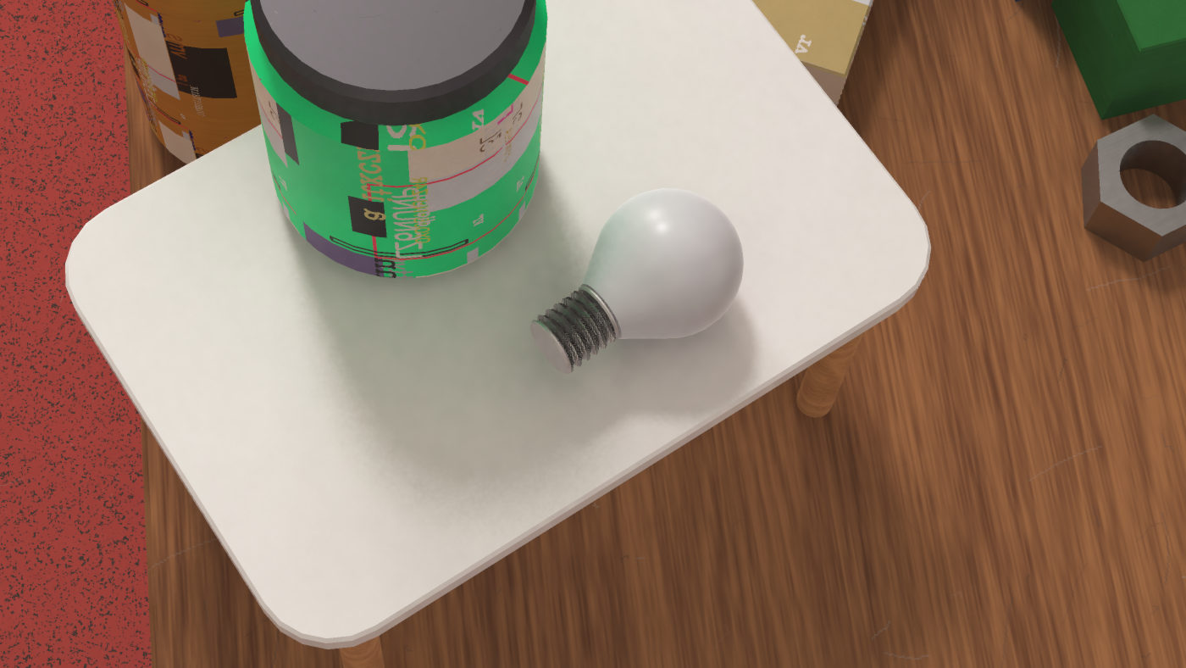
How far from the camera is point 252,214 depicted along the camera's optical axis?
569mm

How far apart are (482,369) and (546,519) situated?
4.4cm

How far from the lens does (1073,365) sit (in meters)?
0.679

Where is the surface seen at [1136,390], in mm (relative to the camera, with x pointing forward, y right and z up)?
(677, 174, -18)

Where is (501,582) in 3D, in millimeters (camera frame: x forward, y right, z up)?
(642, -28, -76)

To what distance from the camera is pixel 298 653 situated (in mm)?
630

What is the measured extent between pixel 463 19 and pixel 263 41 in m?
0.046

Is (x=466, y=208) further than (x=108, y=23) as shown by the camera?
No

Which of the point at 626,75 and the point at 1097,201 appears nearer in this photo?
the point at 626,75

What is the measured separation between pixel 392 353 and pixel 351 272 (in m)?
0.026

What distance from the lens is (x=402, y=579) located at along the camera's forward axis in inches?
20.94

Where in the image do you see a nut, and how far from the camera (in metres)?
(1115, 203), 0.680 metres

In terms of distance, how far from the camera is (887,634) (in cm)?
64.2

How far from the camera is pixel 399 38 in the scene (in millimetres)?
480

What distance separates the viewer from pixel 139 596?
4.391 ft

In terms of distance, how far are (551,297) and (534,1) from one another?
0.332ft

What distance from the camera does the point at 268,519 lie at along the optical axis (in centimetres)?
53.6

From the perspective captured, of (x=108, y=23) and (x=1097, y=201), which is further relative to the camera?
(x=108, y=23)
